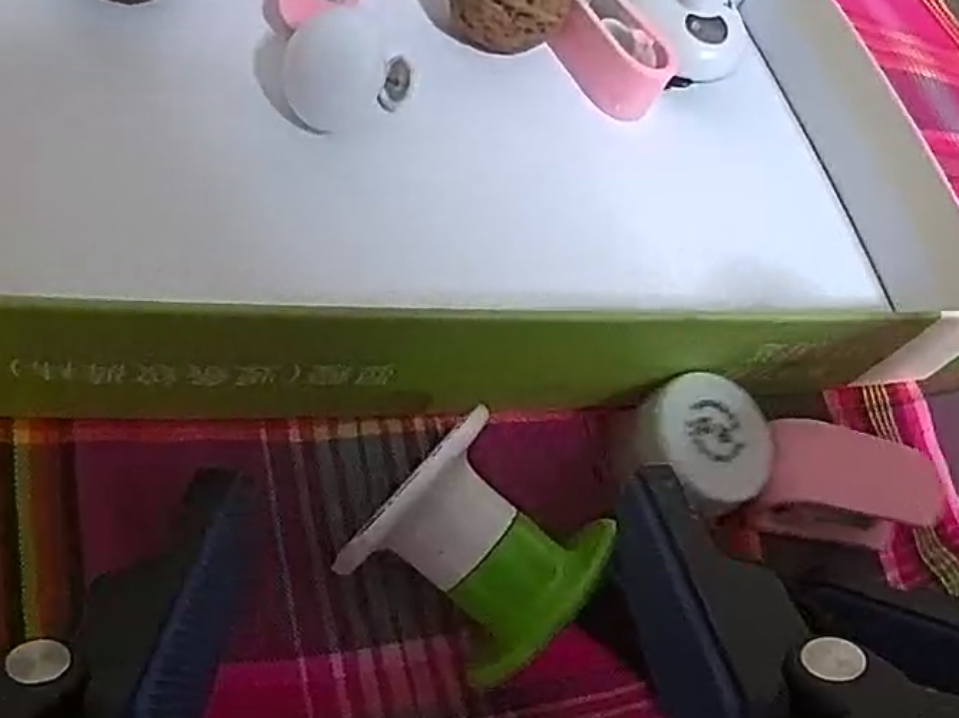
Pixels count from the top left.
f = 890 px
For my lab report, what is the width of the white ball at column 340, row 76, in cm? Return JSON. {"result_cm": 2.4}
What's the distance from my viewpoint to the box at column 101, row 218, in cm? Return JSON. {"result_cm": 15.6}
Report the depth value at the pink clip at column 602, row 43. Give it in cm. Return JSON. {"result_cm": 21.6}
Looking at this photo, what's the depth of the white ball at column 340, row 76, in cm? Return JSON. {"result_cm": 17.8}
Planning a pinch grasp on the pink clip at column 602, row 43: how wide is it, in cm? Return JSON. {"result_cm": 3.3}
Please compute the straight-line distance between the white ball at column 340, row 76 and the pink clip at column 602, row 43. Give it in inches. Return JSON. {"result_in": 2.9}
